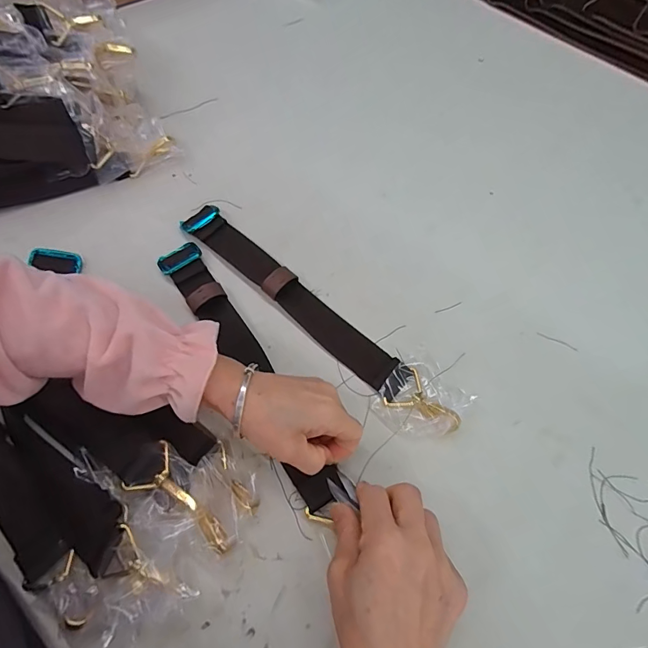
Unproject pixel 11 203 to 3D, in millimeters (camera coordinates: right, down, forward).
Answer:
(-344, -132, 443)

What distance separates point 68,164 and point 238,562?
1.423ft

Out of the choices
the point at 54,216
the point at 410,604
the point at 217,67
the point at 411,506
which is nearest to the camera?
the point at 410,604

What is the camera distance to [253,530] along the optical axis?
1.015ft

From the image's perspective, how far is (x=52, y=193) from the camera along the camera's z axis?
45.3cm

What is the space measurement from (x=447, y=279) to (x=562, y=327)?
115 millimetres

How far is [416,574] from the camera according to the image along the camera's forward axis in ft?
0.754

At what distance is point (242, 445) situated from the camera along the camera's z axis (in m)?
0.337

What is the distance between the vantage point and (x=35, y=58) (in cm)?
40.6

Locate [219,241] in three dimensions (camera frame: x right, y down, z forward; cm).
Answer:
(-11.0, -8.7, 42.2)

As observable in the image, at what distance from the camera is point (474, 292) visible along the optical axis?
0.398 metres

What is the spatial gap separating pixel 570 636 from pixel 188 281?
42.0 cm

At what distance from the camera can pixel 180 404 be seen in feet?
0.893

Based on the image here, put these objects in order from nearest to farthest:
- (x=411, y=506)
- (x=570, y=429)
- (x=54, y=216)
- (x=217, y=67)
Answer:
(x=411, y=506), (x=570, y=429), (x=54, y=216), (x=217, y=67)

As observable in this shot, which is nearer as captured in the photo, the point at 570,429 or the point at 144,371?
the point at 144,371

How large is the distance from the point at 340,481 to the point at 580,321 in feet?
0.892

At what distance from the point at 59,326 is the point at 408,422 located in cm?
26.4

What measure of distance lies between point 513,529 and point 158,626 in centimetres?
26.7

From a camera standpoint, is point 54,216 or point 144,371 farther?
point 54,216

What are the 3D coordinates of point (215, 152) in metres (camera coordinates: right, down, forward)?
(-0.134, -0.211, 0.495)

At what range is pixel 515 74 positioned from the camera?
521 mm

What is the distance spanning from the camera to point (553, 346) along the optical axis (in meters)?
0.372

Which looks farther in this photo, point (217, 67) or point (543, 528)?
point (217, 67)
